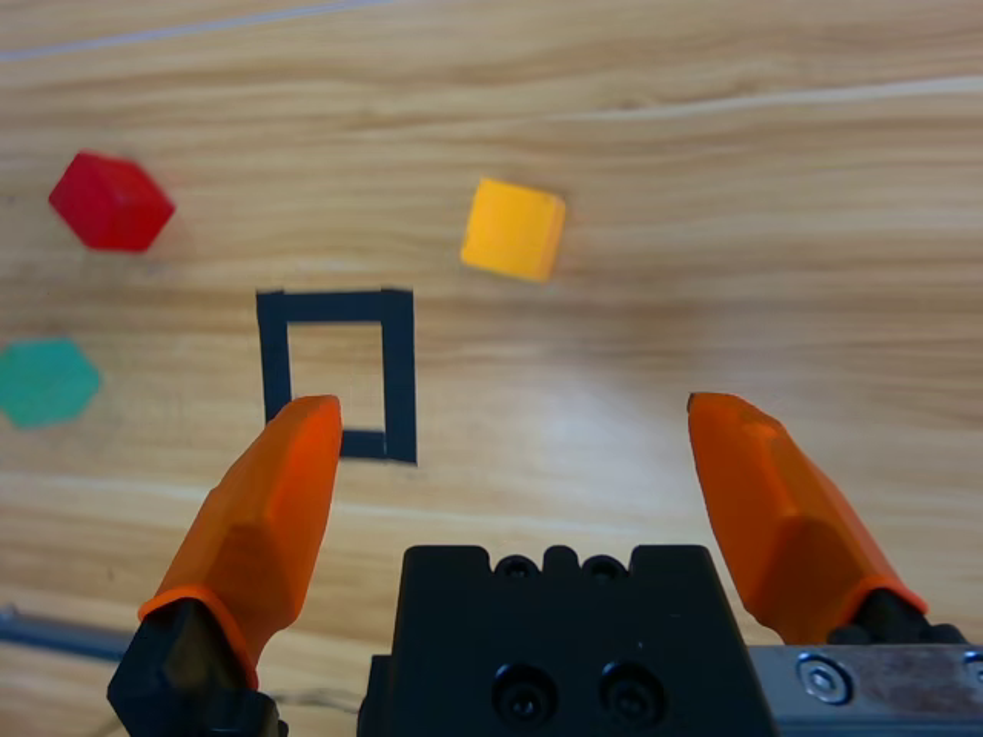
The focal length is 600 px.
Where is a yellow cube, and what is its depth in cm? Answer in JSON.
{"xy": [513, 229], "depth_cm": 27.9}
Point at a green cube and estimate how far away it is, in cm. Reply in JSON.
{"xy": [46, 381], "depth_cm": 37.0}
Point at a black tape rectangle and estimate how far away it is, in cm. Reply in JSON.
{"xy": [397, 369], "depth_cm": 34.8}
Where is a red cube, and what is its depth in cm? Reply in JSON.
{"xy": [109, 201], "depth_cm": 33.4}
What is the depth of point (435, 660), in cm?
6.8
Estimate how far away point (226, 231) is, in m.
0.364
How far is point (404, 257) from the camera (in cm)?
33.7
